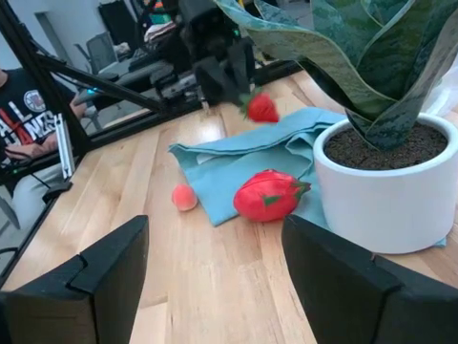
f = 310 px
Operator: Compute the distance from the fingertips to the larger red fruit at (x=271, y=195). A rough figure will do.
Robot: Looks like 0.20 m.
